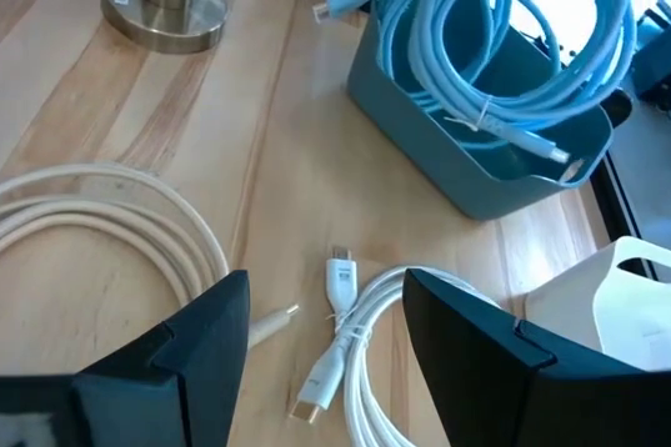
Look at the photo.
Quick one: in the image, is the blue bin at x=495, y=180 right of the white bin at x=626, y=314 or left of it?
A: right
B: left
B: left
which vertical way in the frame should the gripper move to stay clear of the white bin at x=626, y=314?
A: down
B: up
B: up
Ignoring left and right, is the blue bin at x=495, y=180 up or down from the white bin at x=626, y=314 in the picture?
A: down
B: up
B: up
